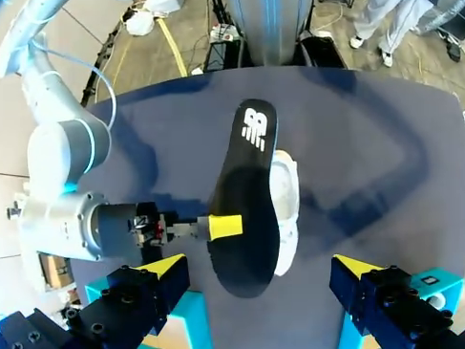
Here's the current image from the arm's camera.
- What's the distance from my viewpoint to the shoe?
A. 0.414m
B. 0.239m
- A
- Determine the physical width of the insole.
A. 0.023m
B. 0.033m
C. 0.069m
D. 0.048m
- C
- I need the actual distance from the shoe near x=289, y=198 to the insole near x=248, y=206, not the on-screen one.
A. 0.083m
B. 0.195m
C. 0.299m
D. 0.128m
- B
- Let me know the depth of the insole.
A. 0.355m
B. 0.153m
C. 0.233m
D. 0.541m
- C
